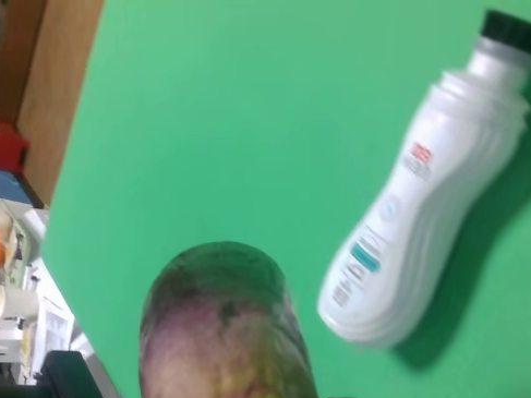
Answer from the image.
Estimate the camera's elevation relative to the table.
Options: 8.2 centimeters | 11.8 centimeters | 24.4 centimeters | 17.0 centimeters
24.4 centimeters
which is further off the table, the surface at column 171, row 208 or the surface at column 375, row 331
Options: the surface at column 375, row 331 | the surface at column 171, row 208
the surface at column 375, row 331
